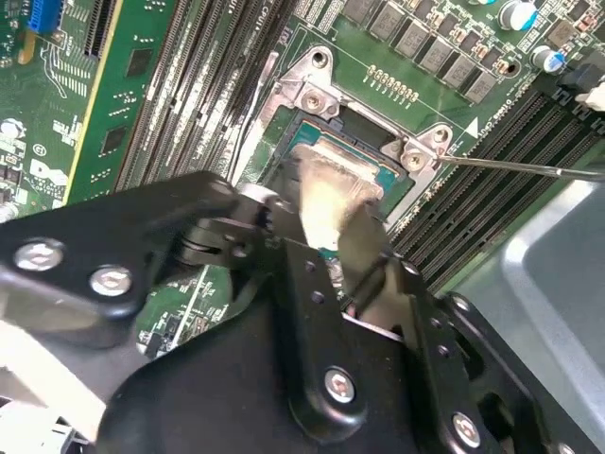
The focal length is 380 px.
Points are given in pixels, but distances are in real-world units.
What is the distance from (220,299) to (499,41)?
16.9cm

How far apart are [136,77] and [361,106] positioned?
7.8 centimetres

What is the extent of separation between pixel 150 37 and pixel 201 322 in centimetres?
14.7

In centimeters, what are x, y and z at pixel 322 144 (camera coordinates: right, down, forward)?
(0.8, -3.1, 14.4)

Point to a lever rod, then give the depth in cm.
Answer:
(529, 169), 10.9 cm

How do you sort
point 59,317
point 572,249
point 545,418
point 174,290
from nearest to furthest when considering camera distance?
1. point 59,317
2. point 545,418
3. point 572,249
4. point 174,290

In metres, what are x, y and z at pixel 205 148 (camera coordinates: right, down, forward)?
(-0.038, -0.031, 0.150)

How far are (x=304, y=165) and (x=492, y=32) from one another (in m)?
0.079

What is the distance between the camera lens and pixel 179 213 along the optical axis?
90 millimetres

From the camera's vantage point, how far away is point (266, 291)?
0.285 ft

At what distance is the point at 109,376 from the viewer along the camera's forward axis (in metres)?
0.058

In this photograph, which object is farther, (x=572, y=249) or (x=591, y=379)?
(x=572, y=249)

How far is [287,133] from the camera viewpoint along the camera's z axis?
0.145 metres

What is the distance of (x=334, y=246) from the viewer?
15.9 centimetres

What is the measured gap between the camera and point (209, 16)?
12.4cm

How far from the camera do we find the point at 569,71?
0.125m

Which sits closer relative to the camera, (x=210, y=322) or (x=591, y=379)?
(x=591, y=379)

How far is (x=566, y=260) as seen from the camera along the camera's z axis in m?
0.152

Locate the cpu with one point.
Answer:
[326, 181]
